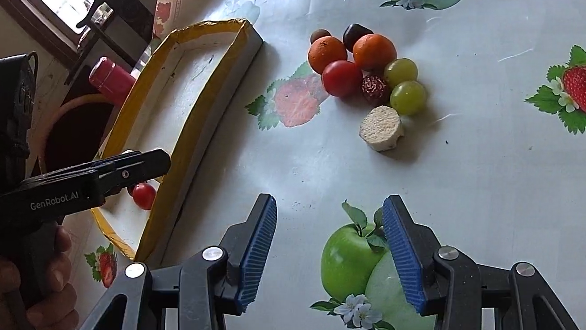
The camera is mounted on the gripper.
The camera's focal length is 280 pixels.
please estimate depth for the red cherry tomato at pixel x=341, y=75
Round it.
Roughly 8 inches.
